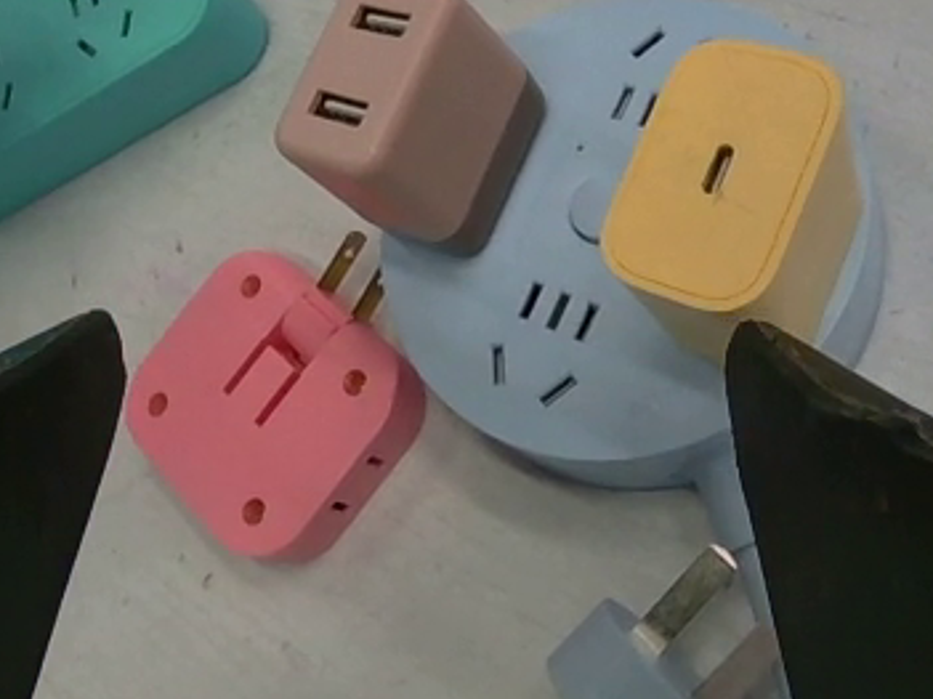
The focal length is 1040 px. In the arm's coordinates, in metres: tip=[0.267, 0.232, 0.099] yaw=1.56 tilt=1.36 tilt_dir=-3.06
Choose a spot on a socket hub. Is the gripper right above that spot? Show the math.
Socket hub: pixel (610, 405)
Going straight down, the gripper lands at: (546, 438)
Error right in the image ≈ 0.013 m
Error up in the image ≈ 0.005 m
Image right, in the arm's axes = (cos(yaw), sin(yaw)) = (cos(1.56), sin(1.56)) = (0.011, 1.000)
Image up, in the arm's axes = (-sin(yaw), cos(yaw)) = (-1.000, 0.011)
Move = error right · image right + error up · image up = 0.013 · (0.011, 1.000) + 0.005 · (-1.000, 0.011) = (-0.005, 0.013) m
Goal = tip + move = (0.267, 0.232) + (-0.005, 0.013) = (0.262, 0.245) m
Distance to move = √((-0.005)² + 0.013²) = 0.014 m
Lined up (within 0.02 m)? 0.014 < 0.02, so yes
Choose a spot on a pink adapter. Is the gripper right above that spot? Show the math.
Pink adapter: pixel (272, 434)
Going straight down, the gripper lands at: (546, 438)
Error right in the image ≈ -0.068 m
Error up in the image ≈ 0.010 m
Image right, in the arm's axes = (cos(yaw), sin(yaw)) = (cos(1.56), sin(1.56)) = (0.011, 1.000)
Image up, in the arm's axes = (-sin(yaw), cos(yaw)) = (-1.000, 0.011)
Move = error right · image right + error up · image up = -0.068 · (0.011, 1.000) + 0.010 · (-1.000, 0.011) = (-0.011, -0.068) m
Goal = tip + move = (0.267, 0.232) + (-0.011, -0.068) = (0.256, 0.164) m
Distance to move = √((-0.011)² + (-0.068)²) = 0.069 m
Lined up (within 0.02 m)? 0.069 ≥ 0.02, so no
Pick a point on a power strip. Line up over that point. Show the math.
Power strip: pixel (14, 97)
Going straight down, the gripper lands at: (546, 438)
Error right in the image ≈ -0.150 m
Error up in the image ≈ 0.108 m
Image right, in the arm's axes = (cos(yaw), sin(yaw)) = (cos(1.56), sin(1.56)) = (0.011, 1.000)
Image up, in the arm's axes = (-sin(yaw), cos(yaw)) = (-1.000, 0.011)
Move = error right · image right + error up · image up = -0.150 · (0.011, 1.000) + 0.108 · (-1.000, 0.011) = (-0.110, -0.149) m
Goal = tip + move = (0.267, 0.232) + (-0.110, -0.149) = (0.157, 0.083) m
Distance to move = √((-0.110)² + (-0.149)²) = 0.185 m
Lined up before moving (within 0.02 m)? 0.185 ≥ 0.02, so no
